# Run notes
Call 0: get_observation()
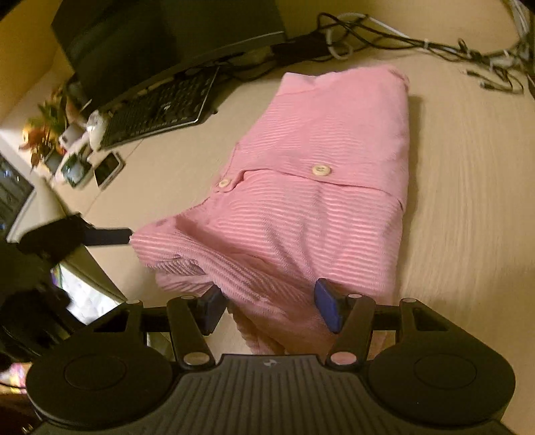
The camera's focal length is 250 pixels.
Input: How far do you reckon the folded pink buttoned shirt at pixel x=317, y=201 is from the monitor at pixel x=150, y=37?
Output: 0.393 metres
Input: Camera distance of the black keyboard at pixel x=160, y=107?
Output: 0.413 metres
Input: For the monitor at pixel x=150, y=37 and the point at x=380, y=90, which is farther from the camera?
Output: the monitor at pixel x=150, y=37
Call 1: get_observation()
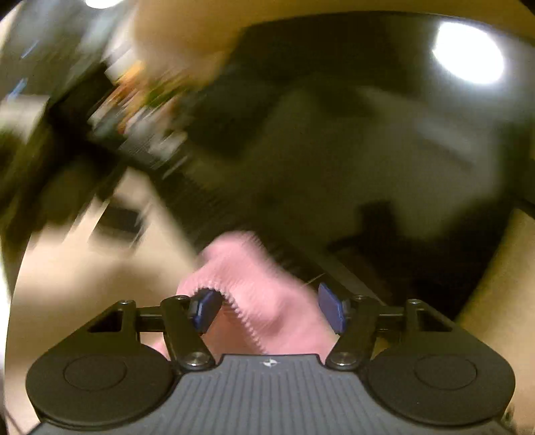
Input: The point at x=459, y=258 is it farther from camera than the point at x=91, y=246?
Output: no
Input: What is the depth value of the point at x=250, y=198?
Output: 0.426 metres
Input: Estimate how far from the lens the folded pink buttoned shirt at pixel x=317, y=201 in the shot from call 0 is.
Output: 0.172 metres
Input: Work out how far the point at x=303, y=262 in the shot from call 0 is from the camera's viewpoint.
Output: 0.153 metres
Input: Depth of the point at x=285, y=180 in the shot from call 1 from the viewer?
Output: 0.374 metres
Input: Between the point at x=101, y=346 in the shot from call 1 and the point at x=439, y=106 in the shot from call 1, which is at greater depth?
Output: the point at x=439, y=106 in the shot from call 1
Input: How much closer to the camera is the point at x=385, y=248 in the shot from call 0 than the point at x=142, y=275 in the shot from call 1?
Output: 0.135 metres
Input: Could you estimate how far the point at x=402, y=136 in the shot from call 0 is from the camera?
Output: 0.185 metres
